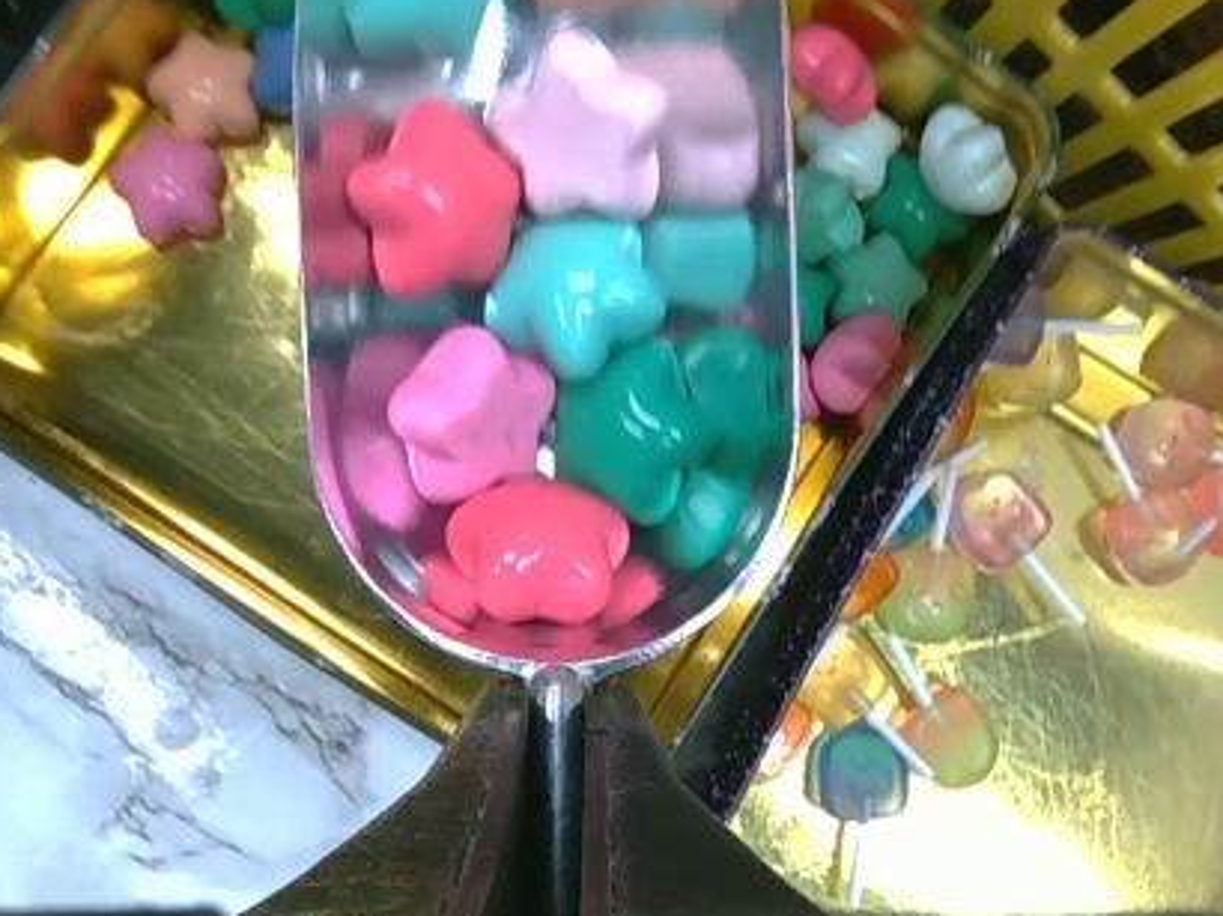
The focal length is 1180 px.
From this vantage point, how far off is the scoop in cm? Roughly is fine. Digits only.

13

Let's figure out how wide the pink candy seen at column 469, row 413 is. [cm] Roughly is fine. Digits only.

2

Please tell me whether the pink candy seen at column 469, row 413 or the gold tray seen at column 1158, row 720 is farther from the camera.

gold tray

